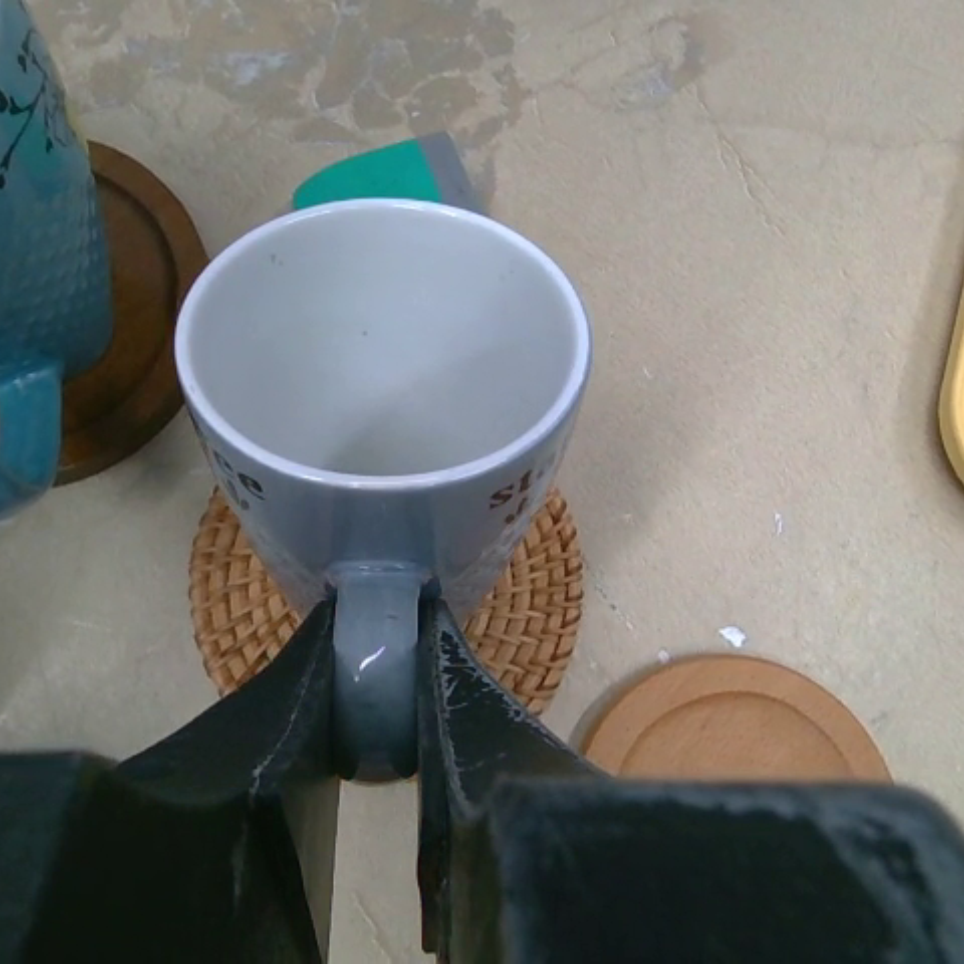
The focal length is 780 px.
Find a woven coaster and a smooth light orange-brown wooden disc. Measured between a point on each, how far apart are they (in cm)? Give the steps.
Woven coaster: at (523, 631), depth ~ 21.3 cm
Smooth light orange-brown wooden disc: at (709, 717), depth ~ 20.9 cm
Gap in the image plane ~ 5.5 cm
Depth gap = 21.3 - 20.9 = 0.4 cm
Distance = sqrt(gap in the image plane**2 + depth gap**2) = sqrt(5.5**2 + 0.4**2) = 5.5 cm
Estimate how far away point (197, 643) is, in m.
0.208
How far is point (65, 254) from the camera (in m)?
0.166
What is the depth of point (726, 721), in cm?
20.9
